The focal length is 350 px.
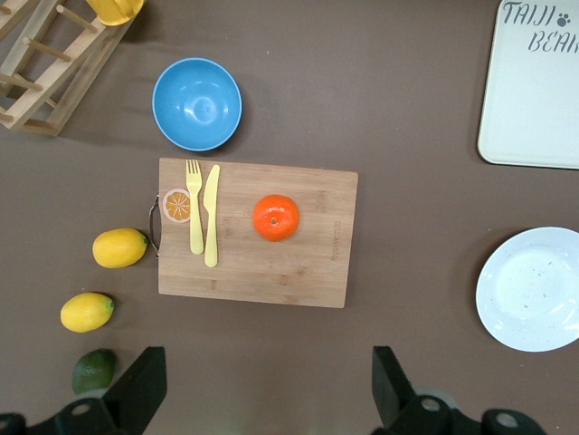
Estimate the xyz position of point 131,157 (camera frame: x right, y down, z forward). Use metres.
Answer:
(-0.271, -0.108, 0.587)

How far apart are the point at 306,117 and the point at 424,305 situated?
39.0 centimetres

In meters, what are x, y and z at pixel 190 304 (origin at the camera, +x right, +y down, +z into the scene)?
(-0.183, 0.148, 0.627)

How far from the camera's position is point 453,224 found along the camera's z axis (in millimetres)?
602

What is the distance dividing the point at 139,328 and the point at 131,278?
94mm

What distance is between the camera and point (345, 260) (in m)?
0.604

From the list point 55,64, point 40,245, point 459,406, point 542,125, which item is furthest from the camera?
point 459,406

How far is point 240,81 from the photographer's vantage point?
566 mm

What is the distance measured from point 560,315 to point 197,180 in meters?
0.677

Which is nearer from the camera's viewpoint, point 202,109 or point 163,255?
point 202,109

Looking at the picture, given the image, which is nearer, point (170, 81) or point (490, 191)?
point (170, 81)

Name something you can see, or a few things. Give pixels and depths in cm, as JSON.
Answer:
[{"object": "white plate", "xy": [533, 288], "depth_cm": 61.6}, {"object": "orange", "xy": [276, 218], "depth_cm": 53.6}]

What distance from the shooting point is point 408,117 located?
0.574 m

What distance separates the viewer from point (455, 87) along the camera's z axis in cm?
56.5

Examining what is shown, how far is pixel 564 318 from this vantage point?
618 mm

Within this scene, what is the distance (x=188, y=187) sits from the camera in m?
0.578

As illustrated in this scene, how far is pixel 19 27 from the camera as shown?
553 mm

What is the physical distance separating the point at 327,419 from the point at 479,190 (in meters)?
0.500
